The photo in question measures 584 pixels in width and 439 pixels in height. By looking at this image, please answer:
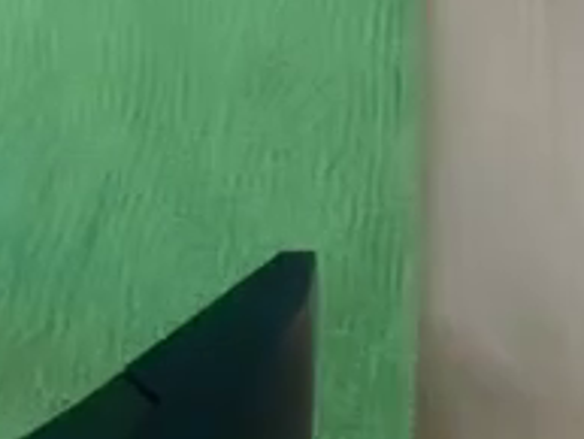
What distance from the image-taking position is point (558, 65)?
156 millimetres

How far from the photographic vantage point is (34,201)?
16.8cm

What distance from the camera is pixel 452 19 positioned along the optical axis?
0.161m

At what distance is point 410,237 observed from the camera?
0.155m

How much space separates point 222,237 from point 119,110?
0.029m

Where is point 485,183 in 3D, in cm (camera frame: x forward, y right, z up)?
(15.5, 3.1, 0.6)

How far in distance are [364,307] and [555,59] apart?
0.167 feet

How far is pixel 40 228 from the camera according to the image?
167 millimetres

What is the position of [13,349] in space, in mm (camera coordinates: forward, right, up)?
(163, -44, -21)

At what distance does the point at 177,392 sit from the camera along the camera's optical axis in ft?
0.242

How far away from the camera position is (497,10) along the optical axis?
160mm

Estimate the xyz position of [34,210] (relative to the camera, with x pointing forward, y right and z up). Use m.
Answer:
(0.167, -0.042, 0.002)

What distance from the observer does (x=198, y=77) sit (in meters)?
0.167

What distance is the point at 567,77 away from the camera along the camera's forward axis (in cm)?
15.6
